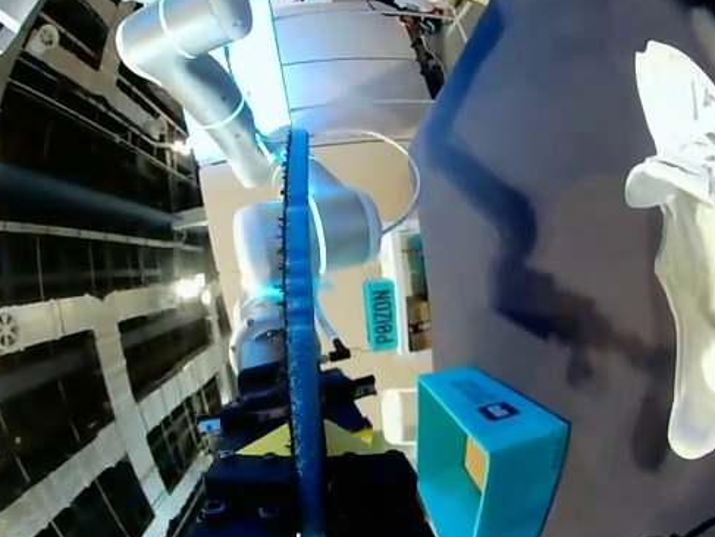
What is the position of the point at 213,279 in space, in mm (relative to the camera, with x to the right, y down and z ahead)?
(-3359, 211, 6740)

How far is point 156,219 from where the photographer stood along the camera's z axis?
533.8 cm

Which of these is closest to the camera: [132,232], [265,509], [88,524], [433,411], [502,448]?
[265,509]

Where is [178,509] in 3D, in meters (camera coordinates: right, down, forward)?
(-3.487, 4.877, 4.071)

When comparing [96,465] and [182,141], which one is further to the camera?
[182,141]

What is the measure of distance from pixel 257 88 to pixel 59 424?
4673mm

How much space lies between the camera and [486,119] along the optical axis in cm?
48.3

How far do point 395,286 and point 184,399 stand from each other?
5912mm

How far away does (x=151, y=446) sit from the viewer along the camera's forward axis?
4.028 m

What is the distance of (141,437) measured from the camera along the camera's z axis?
12.618 feet

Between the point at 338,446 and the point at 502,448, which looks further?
the point at 502,448

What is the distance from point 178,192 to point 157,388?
14.275 ft

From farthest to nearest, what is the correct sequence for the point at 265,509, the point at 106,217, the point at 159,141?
the point at 159,141 → the point at 106,217 → the point at 265,509

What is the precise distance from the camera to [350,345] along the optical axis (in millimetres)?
2433

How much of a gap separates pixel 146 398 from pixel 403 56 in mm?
6219

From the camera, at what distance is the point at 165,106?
217.67 inches

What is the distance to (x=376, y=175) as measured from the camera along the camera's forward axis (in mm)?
2132

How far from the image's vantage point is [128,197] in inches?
178.42

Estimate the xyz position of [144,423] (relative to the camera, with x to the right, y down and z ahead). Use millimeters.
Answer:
(-3721, 2702, 4037)

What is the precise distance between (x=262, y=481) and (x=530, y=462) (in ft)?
1.343

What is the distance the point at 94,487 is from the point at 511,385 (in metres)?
5.400

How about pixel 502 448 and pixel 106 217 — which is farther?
pixel 106 217

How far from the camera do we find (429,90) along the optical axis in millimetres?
2205
